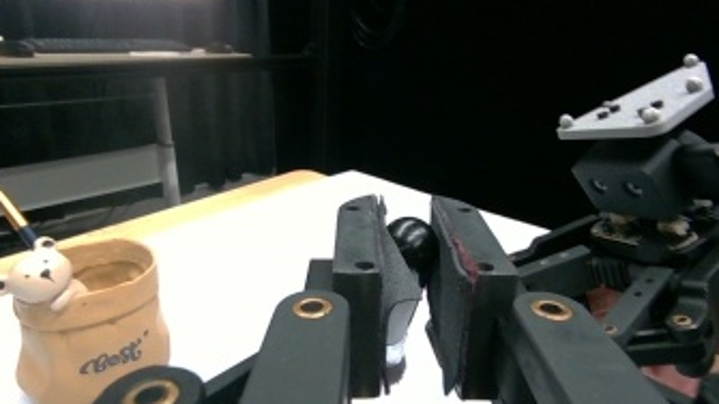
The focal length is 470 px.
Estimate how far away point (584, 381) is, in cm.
5.5
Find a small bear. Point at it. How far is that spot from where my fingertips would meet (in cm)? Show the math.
Where the fingertips would meet: pixel (399, 246), depth ≈ 11.4 cm
Small bear: pixel (41, 282), depth ≈ 22.8 cm
Ahead = object depth - fingertip depth = 22.8 - 11.4 = 11.4 cm
Right of the fingertips ≈ -16.6 cm
Down from the fingertips ≈ 2.6 cm
Straight-line distance = sqrt(ahead^2 + right^2 + down^2) = sqrt(11.4^2 + (-16.6)^2 + 2.6^2) = 20.3 cm
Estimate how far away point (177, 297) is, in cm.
38.3
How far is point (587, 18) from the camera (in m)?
1.074
